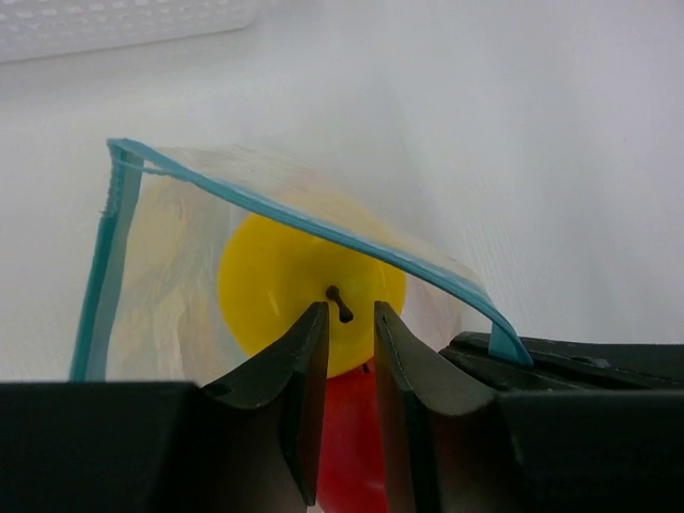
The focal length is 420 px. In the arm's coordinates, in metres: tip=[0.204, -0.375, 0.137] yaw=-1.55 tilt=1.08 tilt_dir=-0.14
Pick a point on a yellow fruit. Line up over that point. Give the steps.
Yellow fruit: at (278, 289)
Spot straight below the gripper: (336, 313)
Offset right in the image ≈ -0.023 m
Offset up in the image ≈ 0.010 m
Image right, in the arm's axes = (cos(yaw), sin(yaw)) = (cos(-1.55), sin(-1.55)) = (0.021, -1.000)
Image up, in the arm's axes = (-sin(yaw), cos(yaw)) = (1.000, 0.021)
Move = offset right × image right + offset up × image up = -0.023 × (0.021, -1.000) + 0.010 × (1.000, 0.021) = (0.010, 0.023) m
Target = tip + move = (0.204, -0.375) + (0.010, 0.023) = (0.214, -0.352) m
Distance to move = √(0.010² + 0.023²) = 0.025 m
Lined up already (within 0.02 m)? 0.025 ≥ 0.02, so no
